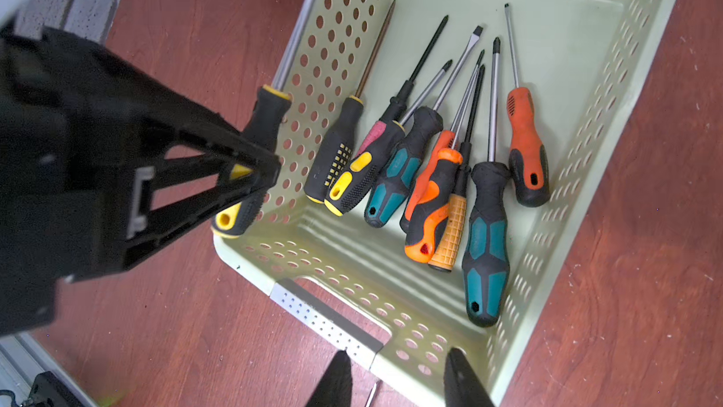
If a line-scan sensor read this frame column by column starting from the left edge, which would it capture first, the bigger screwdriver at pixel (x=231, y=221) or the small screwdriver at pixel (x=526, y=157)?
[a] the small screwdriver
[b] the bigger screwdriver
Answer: [b]
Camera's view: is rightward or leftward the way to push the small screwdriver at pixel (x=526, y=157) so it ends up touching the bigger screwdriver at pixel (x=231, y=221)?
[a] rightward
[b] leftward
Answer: [b]
